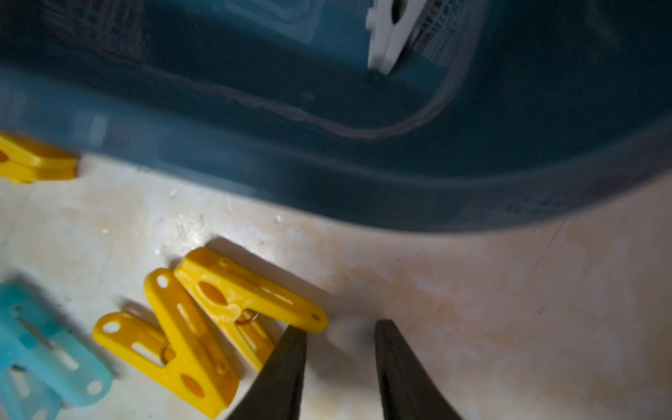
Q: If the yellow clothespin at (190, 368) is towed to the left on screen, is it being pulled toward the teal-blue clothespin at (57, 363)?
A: Yes
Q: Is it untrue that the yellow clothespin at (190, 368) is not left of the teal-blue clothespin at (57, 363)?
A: No
